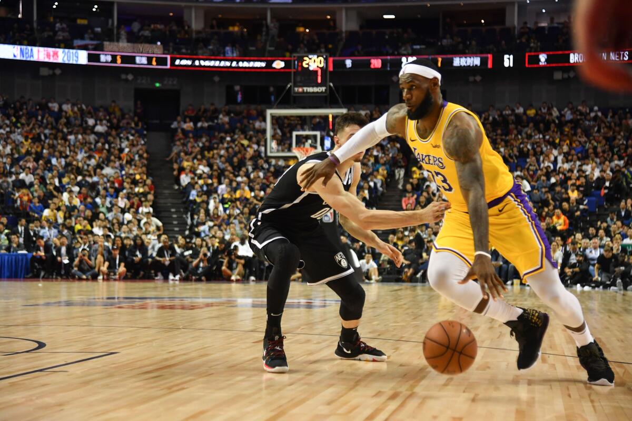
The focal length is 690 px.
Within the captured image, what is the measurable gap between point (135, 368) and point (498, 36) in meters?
29.9

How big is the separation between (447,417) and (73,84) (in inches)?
1315

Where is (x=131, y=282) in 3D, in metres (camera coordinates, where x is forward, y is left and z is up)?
(17.92, 4.78, -1.87)

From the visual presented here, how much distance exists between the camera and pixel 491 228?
190 inches

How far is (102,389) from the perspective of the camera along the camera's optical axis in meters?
4.23

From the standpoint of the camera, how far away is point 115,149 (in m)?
27.0

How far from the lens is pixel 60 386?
14.0 ft

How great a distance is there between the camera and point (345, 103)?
33.6 meters

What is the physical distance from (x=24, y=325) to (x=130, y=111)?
2779 cm

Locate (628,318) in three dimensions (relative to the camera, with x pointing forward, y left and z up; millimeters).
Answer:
(9602, -4351, -1499)

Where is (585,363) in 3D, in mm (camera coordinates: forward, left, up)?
(4734, -1849, -1050)

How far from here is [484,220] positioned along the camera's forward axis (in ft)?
13.4

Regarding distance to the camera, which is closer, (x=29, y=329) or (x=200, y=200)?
(x=29, y=329)

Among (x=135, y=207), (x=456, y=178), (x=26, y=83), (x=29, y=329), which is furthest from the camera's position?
(x=26, y=83)

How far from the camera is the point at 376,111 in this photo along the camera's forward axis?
31.1 meters

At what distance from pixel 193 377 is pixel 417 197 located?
18.1 m

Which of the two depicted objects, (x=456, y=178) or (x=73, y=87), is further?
(x=73, y=87)

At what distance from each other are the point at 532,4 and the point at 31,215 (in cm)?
2502

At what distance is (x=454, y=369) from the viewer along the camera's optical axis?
14.9 feet

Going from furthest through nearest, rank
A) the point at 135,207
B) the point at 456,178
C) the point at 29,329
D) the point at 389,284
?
the point at 135,207 → the point at 389,284 → the point at 29,329 → the point at 456,178

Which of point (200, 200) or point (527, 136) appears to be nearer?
point (200, 200)

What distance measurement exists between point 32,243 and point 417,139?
58.0ft

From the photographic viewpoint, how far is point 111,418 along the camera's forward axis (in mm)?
3498
